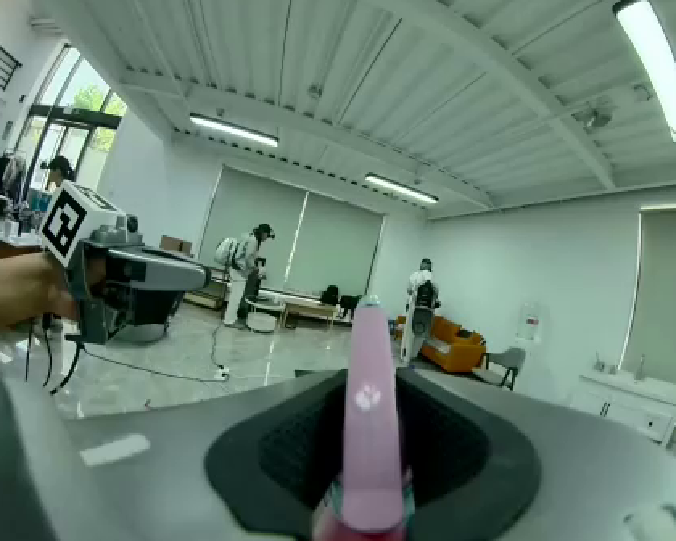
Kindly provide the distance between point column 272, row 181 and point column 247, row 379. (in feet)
12.4 ft
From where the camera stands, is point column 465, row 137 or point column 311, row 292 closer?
Point column 465, row 137
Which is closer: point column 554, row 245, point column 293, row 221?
Point column 554, row 245
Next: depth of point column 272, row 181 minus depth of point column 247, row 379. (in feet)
8.0 ft
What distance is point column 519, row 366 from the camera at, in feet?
7.3 ft
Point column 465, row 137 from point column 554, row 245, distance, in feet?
6.3 ft
